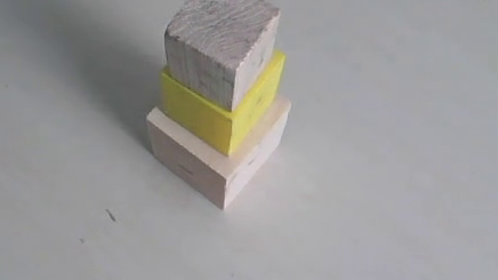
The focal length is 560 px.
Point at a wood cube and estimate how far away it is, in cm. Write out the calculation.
Pixel: (222, 34)
Endpoints: (177, 12), (264, 67)
Size in pixels = √((264 − 177)² + (67 − 12)²) = 103 px
Actual size ≈ 6.4 cm
Distance from the camera = focal length × actual size / size in pixels = 560 × 6.4 / 103 = 34.8 cm
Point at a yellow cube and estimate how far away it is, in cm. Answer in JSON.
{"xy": [222, 127], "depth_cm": 37.8}
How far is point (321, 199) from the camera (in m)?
0.488
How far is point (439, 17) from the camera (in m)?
0.546
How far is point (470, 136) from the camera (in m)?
0.503
